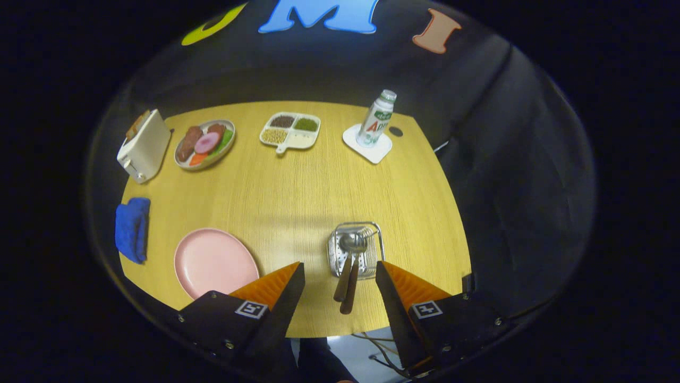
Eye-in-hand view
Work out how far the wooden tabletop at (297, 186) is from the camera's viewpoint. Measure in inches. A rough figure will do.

About 16 in.

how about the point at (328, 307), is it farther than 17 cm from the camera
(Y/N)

Y.

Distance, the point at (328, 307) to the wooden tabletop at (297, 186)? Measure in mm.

About 309 mm.

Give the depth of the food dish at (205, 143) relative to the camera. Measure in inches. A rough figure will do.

About 14 in.

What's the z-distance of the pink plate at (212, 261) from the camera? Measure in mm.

About 249 mm.

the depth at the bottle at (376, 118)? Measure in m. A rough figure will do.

About 0.39 m.

